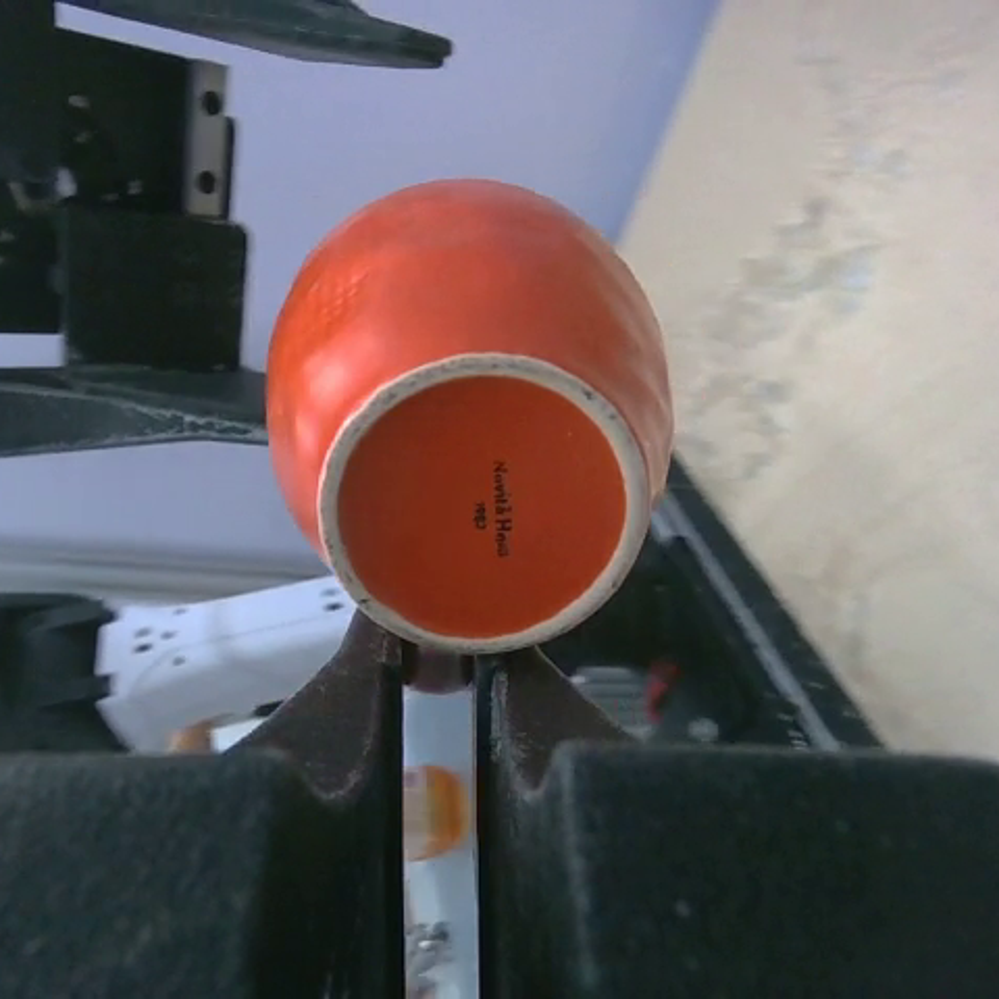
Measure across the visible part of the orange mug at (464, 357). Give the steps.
True span: about 6.5 cm
Opposite edges: (451, 182), (487, 649)
Apparent span = sqrt((487 - 451)^2 + (649 - 182)^2) = 468 px
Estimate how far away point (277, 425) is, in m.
0.109
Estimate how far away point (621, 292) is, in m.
0.106
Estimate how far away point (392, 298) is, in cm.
9.7
